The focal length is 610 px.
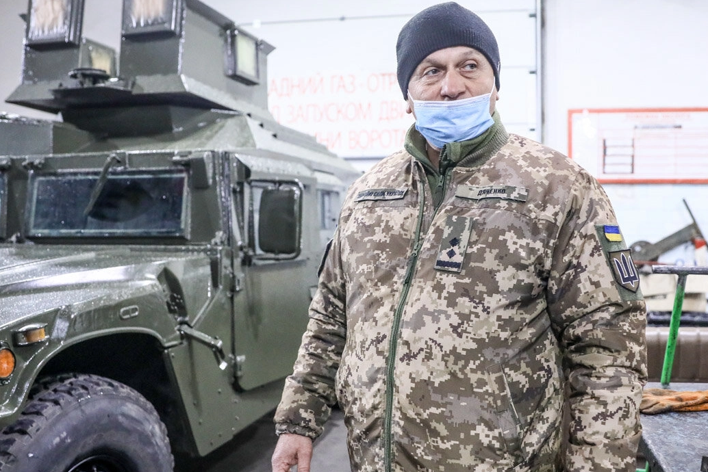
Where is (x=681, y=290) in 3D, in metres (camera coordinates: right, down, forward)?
(1.17, 0.19, 2.07)

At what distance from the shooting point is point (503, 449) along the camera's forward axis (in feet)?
3.85

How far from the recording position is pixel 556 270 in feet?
3.96

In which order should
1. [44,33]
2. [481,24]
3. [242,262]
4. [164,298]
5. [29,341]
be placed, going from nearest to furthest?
1. [481,24]
2. [29,341]
3. [164,298]
4. [242,262]
5. [44,33]

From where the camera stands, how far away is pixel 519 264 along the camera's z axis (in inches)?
47.2

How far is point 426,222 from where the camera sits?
4.32 feet

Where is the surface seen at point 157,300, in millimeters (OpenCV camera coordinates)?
(-800, 266, 2550)

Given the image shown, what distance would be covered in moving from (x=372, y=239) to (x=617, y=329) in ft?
1.80

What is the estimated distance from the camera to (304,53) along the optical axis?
697 cm

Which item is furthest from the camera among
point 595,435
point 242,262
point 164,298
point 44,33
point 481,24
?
point 44,33

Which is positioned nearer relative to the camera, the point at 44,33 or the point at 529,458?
the point at 529,458

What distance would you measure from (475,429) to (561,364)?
0.24 m

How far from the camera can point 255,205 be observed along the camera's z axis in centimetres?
313

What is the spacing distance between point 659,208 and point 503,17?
262 centimetres

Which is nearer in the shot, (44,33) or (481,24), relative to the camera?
(481,24)

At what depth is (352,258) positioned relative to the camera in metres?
1.40

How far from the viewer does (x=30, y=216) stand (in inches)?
123

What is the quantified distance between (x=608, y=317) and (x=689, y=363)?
9.06 feet

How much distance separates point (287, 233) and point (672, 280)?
4384 millimetres

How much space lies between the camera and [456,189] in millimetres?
1304

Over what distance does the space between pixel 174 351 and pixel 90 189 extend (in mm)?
975

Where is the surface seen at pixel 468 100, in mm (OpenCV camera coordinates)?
(255, -298, 1324)

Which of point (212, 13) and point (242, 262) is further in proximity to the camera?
point (212, 13)
